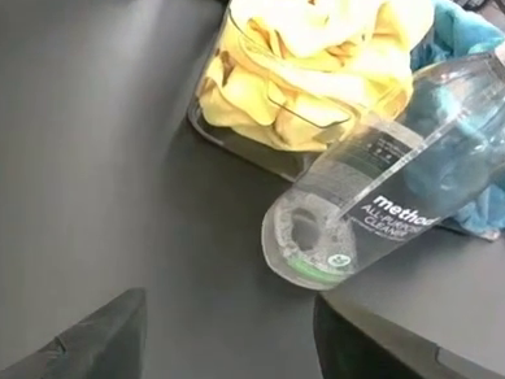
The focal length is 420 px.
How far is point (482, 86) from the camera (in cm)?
21.9
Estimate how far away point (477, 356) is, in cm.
39.5
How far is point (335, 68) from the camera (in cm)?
34.8
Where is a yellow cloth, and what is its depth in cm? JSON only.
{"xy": [309, 66], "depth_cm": 34.9}
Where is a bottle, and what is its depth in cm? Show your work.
Location: (416, 162)
Opposite edges: (410, 100), (482, 188)
Apparent size = sqrt((482 - 410)**2 + (188 - 100)**2) = 114 px
Actual size ~ 6.6 cm
Distance from the camera = focal length * actual size / apparent size = 420 * 6.6 / 114 = 24.3 cm
